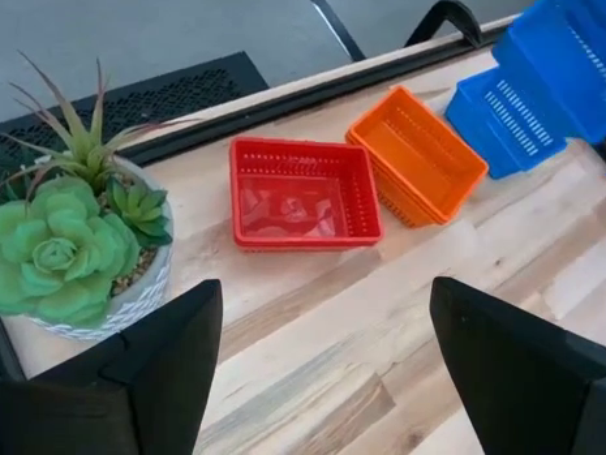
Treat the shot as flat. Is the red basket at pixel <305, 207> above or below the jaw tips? Above
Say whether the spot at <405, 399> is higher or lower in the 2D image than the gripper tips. Lower
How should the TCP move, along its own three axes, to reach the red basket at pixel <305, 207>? Right 0.009 m, down 0.094 m, forward 0.373 m
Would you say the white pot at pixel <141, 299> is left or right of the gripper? left
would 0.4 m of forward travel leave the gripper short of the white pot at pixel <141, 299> No
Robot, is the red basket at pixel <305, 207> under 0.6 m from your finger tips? Yes
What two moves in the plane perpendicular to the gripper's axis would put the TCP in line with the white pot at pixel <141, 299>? Left 0.120 m, down 0.103 m
